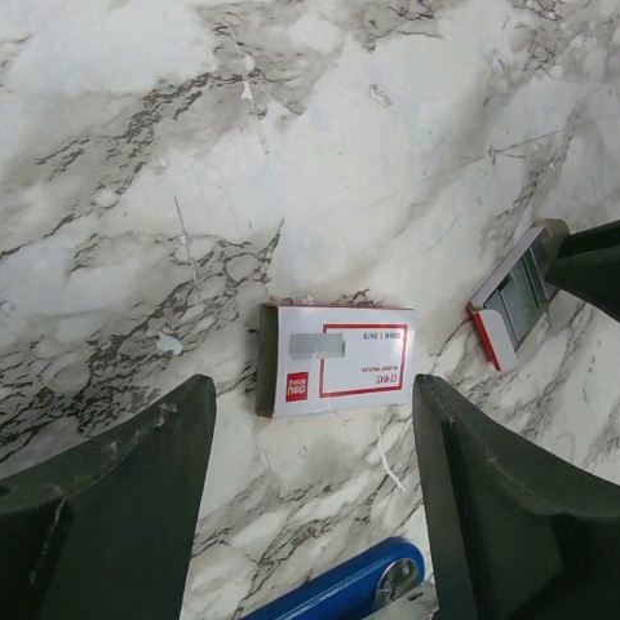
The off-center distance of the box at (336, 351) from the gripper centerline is 0.5 centimeters to the right.
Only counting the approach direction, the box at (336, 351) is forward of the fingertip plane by 4.1 centimeters.
